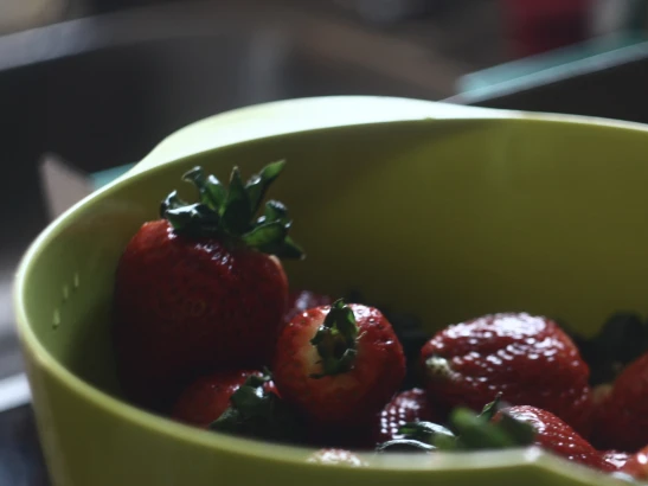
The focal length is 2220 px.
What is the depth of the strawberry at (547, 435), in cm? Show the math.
Edge pixels: (504, 407), (614, 470)
True size ≈ 2.9 cm
Size in pixels = √((614 − 504)² + (470 − 407)²) = 127 px
Distance from the camera = focal length × true size / size in pixels = 2220 × 2.9 / 127 = 50.7 cm
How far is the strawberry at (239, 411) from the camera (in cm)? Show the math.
Edge pixels: (173, 410), (305, 431)
True size ≈ 3.1 cm
Size in pixels = √((305 − 173)² + (431 − 410)²) = 134 px
Distance from the camera = focal length × true size / size in pixels = 2220 × 3.1 / 134 = 51.4 cm
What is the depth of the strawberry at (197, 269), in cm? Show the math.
Edge pixels: (195, 167), (195, 380)
True size ≈ 5.2 cm
Size in pixels = 380 − 167 = 213 px
Distance from the camera = focal length × true size / size in pixels = 2220 × 5.2 / 213 = 54.2 cm
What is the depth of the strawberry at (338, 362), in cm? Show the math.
Edge pixels: (272, 362), (405, 362)
True size ≈ 3.1 cm
Size in pixels = 405 − 272 = 133 px
Distance from the camera = focal length × true size / size in pixels = 2220 × 3.1 / 133 = 51.7 cm
